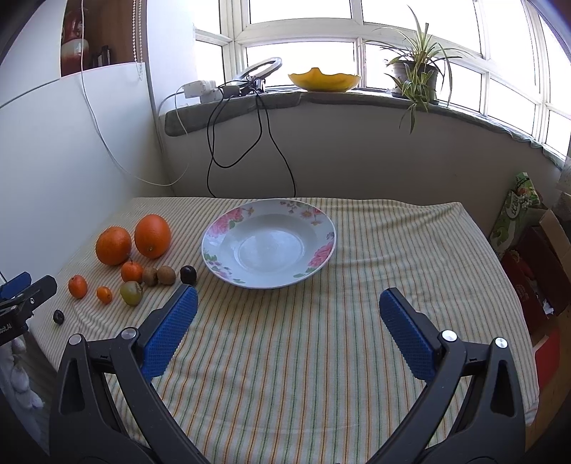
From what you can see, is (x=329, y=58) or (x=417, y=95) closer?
(x=417, y=95)

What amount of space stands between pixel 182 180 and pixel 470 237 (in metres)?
0.766

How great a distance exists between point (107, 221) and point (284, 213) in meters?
0.445

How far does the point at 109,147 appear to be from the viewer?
1.314 feet

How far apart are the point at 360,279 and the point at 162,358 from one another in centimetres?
23.0

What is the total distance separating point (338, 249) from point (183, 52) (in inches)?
33.99

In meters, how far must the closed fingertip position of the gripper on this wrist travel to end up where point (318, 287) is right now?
0.127

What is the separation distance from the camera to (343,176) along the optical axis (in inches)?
22.10

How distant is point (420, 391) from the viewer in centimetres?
12.8

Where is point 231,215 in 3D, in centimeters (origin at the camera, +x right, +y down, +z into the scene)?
(-8.5, -1.6, 33.1)

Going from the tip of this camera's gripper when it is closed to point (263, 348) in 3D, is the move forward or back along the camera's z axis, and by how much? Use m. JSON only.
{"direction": "forward", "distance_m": 0.057}

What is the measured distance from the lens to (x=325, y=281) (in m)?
0.252

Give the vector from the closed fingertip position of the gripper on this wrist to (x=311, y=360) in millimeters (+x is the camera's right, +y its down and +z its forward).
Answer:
(22, 88, 45)

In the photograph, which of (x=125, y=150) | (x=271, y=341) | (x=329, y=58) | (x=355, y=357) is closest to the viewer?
(x=355, y=357)

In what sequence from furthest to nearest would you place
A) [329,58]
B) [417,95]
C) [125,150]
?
[329,58] > [125,150] > [417,95]

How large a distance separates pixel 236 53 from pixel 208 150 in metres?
0.875

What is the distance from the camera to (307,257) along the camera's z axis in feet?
0.882

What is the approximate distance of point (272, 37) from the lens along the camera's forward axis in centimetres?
88.4

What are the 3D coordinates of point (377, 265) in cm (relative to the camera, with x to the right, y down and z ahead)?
(11.8, 5.1, 26.5)

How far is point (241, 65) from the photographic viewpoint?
1.012 metres

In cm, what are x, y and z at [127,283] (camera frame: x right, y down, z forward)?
(-20.7, 7.5, 22.3)

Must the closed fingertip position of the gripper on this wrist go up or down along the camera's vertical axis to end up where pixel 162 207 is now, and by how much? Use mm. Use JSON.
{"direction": "up", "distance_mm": 78}

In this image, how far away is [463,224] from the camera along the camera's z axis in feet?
0.976

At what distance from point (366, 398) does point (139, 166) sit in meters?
0.707

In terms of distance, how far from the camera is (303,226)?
319mm

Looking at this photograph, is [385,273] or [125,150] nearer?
[385,273]

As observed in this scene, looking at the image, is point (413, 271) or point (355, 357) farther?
point (413, 271)
